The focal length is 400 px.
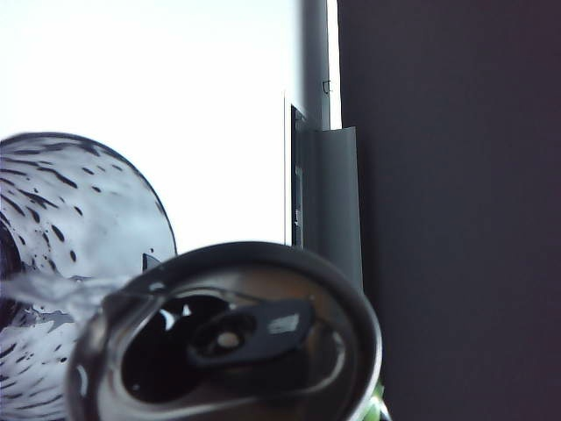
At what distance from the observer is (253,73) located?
413 mm

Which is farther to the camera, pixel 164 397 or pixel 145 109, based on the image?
pixel 145 109

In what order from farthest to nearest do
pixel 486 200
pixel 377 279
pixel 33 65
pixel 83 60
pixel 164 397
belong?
pixel 377 279 > pixel 486 200 > pixel 83 60 > pixel 33 65 > pixel 164 397

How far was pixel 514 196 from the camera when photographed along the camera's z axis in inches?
17.96

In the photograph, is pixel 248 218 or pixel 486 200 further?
pixel 486 200

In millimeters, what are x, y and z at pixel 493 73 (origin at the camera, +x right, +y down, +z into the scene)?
(257, -168, 494)

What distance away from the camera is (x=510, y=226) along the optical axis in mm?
451

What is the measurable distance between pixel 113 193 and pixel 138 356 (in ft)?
0.28

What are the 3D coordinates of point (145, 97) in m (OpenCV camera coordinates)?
(-0.095, -0.076, 0.271)

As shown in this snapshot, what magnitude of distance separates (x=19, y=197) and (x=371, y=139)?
18.40 inches

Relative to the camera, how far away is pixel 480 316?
446mm

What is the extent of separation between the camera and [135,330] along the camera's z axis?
0.07 meters

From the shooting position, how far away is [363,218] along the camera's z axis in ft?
1.74

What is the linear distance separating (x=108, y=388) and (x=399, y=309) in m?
0.47

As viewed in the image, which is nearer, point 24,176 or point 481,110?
point 24,176

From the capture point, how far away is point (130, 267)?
0.499ft

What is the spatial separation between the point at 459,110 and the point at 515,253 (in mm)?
187

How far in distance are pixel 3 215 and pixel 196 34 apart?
229 mm

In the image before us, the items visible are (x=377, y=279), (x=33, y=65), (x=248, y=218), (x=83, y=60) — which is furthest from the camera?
(x=377, y=279)

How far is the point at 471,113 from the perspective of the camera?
49.7 cm

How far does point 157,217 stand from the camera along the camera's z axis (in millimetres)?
139

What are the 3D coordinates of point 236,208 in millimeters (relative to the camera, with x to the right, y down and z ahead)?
(-44, -1, 356)

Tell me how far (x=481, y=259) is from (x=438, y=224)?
0.06 meters
